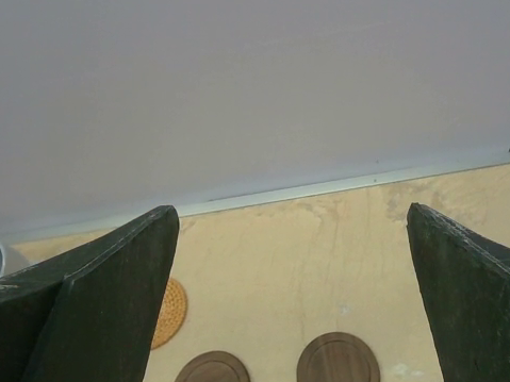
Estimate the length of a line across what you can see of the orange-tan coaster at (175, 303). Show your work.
Real size ≈ 7.4 cm
Edges: (164, 343), (180, 284)
Apparent size = sqrt((180 - 164)^2 + (343 - 284)^2) = 61 px
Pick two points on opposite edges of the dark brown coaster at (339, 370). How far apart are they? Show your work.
Real size ≈ 8.9 cm
Edges: (297, 372), (379, 372)
Apparent size = 379 - 297 = 82 px
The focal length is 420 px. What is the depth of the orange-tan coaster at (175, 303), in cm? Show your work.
Distance = focal length * real size / apparent size = 420 * 7.4 / 61 = 51.0 cm
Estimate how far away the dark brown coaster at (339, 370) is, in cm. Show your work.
Distance = focal length * real size / apparent size = 420 * 8.9 / 82 = 45.6 cm
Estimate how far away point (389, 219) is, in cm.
58.2
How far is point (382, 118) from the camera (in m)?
0.58
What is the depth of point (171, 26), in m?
0.46
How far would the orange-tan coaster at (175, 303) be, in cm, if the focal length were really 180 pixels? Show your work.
Distance = focal length * real size / apparent size = 180 * 7.4 / 61 = 21.8 cm
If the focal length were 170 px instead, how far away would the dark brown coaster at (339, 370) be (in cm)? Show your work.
Distance = focal length * real size / apparent size = 170 * 8.9 / 82 = 18.5 cm
